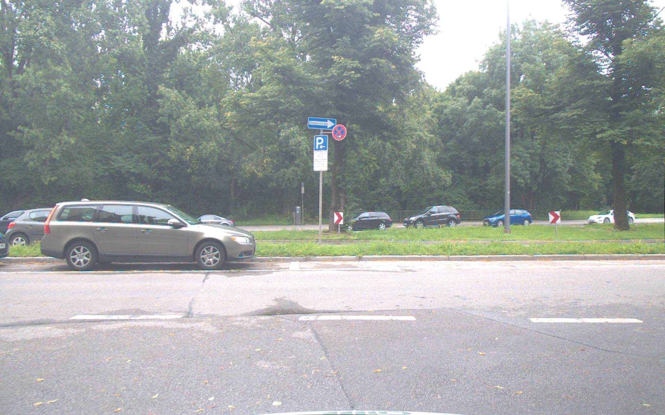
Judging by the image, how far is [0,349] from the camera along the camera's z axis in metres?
5.93

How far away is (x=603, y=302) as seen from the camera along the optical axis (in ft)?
29.7

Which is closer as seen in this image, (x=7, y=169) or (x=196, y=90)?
(x=7, y=169)

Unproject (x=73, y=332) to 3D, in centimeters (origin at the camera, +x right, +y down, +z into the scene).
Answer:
(-321, 149, 679)

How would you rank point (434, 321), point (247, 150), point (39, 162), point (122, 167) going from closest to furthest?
point (434, 321)
point (39, 162)
point (122, 167)
point (247, 150)

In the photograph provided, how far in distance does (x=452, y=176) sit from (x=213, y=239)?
5305 centimetres

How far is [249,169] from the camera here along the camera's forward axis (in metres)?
45.7

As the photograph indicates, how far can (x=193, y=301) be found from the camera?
29.2 ft

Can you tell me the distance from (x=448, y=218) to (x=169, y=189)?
2494 cm

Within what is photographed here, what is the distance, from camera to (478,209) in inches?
2245

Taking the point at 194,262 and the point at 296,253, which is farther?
the point at 296,253

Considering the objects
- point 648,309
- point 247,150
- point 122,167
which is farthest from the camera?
point 247,150

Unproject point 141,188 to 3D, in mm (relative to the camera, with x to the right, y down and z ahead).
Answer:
(-16821, -1282, 47891)

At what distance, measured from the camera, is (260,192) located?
5362cm

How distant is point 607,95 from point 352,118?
15.2 metres

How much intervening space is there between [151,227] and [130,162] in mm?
38010

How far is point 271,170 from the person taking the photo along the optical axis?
46170 mm

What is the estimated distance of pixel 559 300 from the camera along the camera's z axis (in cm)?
922

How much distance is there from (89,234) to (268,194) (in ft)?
130

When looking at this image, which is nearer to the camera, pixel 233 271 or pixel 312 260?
pixel 233 271

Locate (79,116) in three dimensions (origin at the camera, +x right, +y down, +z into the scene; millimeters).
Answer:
(-19730, -6399, 42686)

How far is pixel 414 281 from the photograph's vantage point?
1130cm

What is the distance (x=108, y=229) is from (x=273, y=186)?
119 feet
